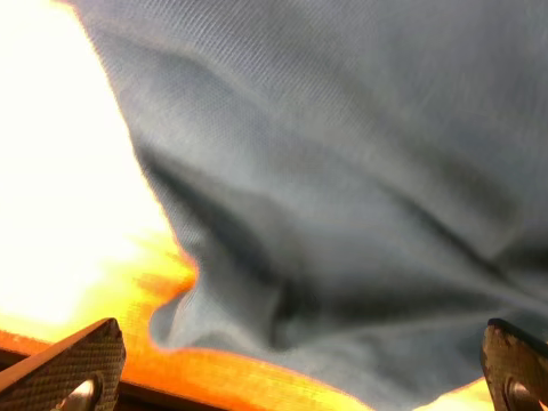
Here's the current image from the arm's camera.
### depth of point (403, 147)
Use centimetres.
13.9 cm.

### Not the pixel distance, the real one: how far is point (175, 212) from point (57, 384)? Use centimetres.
9.1 cm.

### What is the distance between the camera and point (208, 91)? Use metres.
0.135 m.

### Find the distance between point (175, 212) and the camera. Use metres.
0.160 m.

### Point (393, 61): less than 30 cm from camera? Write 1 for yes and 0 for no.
1

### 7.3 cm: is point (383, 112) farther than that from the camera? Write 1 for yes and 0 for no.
1

